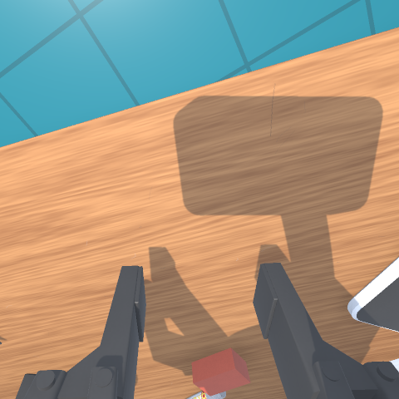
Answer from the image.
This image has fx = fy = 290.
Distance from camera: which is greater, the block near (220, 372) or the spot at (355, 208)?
The block near (220, 372) is more distant.
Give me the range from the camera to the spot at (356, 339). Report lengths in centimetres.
Maybe 21.3 cm.
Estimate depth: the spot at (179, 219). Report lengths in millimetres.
Approximately 141 mm.
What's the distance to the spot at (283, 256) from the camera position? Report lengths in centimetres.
The camera is 16.2 cm from the spot at (283, 256).
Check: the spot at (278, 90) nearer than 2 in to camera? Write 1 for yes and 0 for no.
0
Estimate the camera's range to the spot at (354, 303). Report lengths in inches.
That's 7.2 in.
